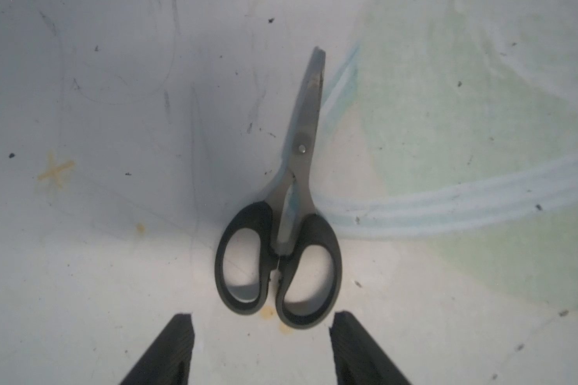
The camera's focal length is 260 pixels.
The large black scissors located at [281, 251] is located 35 millimeters from the end effector's fingertips.
